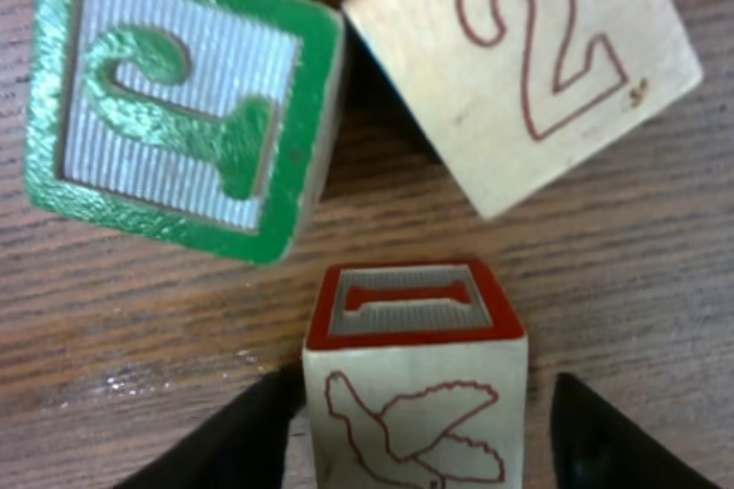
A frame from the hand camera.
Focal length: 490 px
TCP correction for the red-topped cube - 1 mm to the left / 26 mm up
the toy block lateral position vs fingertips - 3 mm to the right
